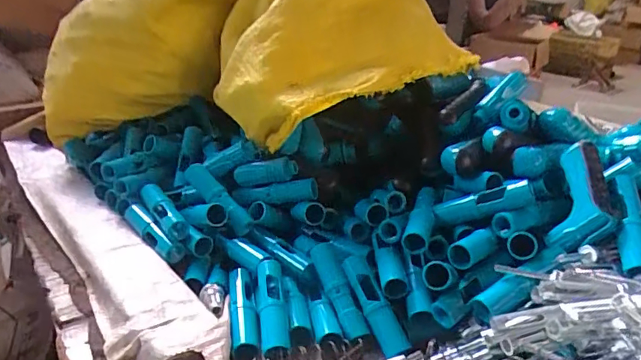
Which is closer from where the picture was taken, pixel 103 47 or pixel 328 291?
pixel 328 291

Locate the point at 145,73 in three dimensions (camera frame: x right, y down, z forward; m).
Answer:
(-0.292, -0.177, 0.821)

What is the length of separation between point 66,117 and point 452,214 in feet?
2.17

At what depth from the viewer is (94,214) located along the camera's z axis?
704 millimetres

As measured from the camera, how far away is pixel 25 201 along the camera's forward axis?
76.7 cm

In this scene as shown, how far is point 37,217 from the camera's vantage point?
0.74 metres

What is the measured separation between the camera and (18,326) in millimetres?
806

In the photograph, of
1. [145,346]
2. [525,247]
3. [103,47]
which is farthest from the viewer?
[103,47]

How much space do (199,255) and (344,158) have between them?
24.8cm

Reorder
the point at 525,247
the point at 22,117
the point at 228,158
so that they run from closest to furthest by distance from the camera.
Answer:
the point at 525,247 < the point at 228,158 < the point at 22,117

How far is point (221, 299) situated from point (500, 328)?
310mm

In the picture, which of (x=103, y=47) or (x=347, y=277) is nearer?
(x=347, y=277)

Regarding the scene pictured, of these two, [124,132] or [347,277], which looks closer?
[347,277]

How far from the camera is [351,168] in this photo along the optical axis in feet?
2.41

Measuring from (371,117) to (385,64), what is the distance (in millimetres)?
127

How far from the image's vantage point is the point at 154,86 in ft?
2.76

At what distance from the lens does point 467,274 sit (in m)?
0.56

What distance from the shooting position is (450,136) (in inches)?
27.10

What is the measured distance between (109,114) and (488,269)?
0.67 m

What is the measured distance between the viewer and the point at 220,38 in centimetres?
78.0

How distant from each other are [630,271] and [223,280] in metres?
0.46

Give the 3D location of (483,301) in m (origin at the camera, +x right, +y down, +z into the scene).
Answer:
(0.172, 0.128, 0.518)

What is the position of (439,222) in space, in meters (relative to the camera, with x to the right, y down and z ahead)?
(0.149, 0.053, 0.614)
